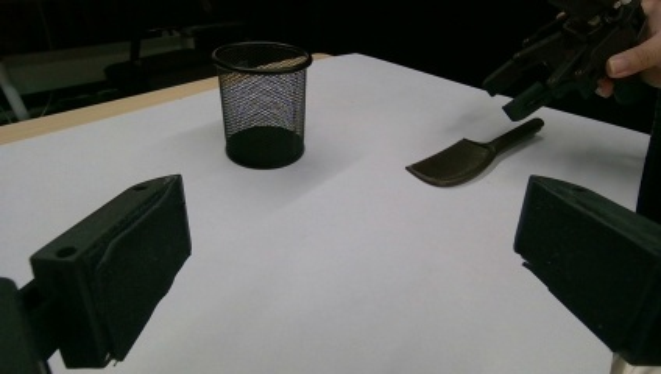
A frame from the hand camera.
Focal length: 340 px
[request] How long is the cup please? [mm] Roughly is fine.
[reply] 129 mm
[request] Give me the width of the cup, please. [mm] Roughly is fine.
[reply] 76 mm
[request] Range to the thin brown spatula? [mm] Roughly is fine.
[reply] 361 mm
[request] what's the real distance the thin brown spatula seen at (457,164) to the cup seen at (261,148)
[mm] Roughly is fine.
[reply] 206 mm
